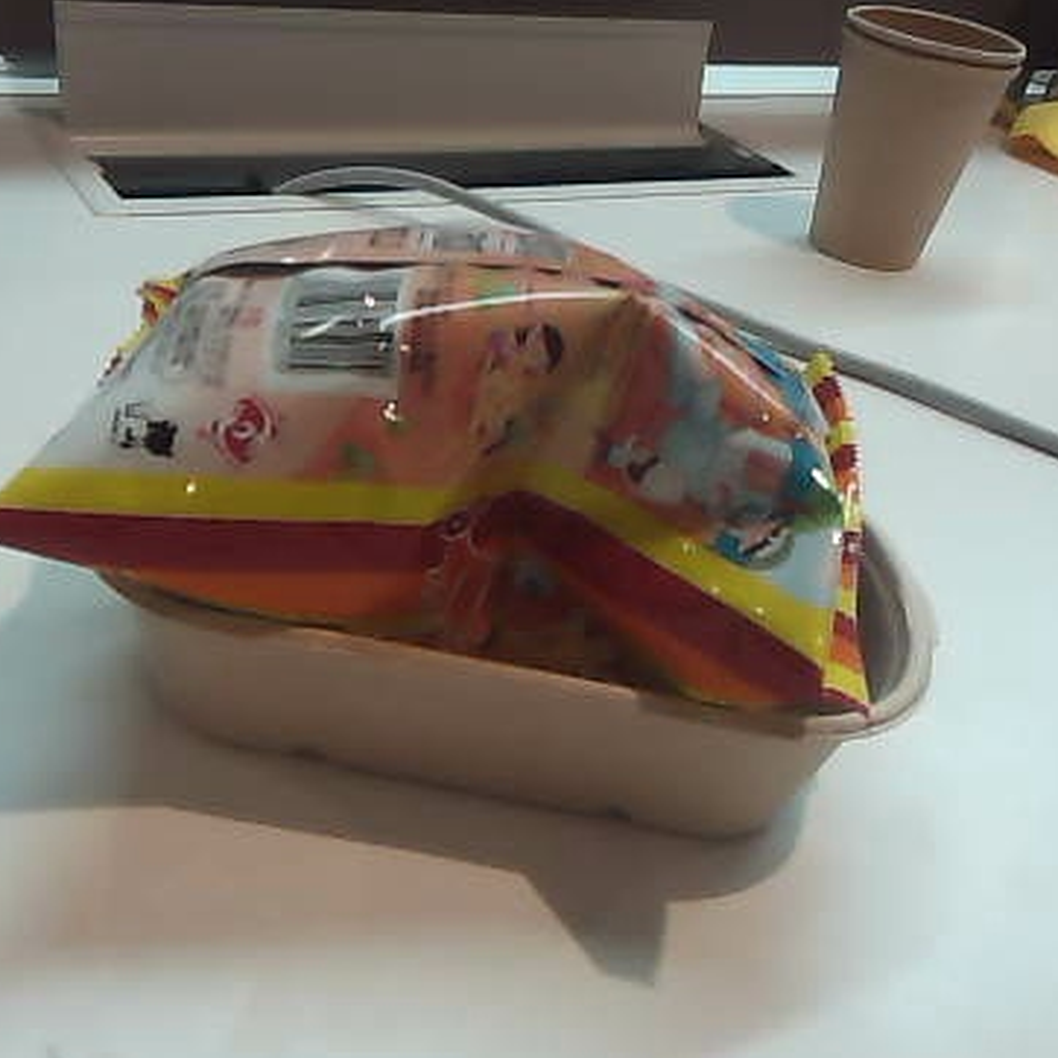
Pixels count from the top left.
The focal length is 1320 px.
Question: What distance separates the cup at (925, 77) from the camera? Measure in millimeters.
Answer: 566 mm

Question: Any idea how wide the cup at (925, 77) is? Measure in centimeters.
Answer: 6.2 cm

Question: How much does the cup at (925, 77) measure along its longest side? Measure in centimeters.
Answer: 11.4 cm

